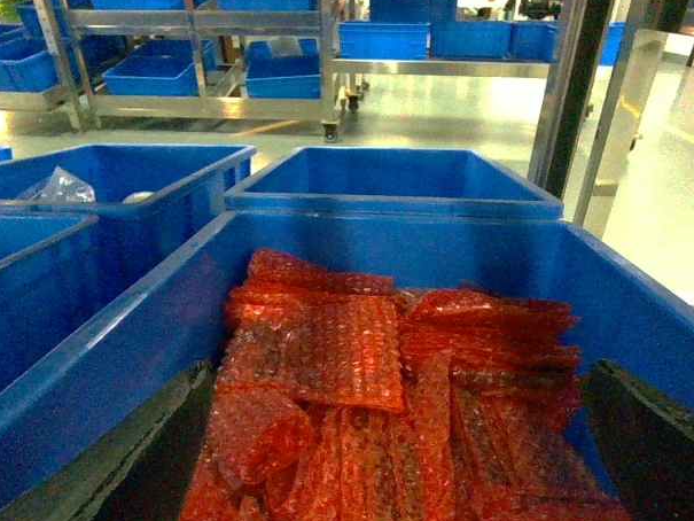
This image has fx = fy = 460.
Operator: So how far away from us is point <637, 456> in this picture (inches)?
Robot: 3.2 in.
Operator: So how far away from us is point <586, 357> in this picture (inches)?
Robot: 14.4 in.
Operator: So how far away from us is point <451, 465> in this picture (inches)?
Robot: 10.0 in.
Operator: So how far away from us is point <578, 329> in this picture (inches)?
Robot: 15.2 in.
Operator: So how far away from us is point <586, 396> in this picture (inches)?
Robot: 3.9 in.
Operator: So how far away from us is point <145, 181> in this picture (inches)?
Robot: 37.3 in.
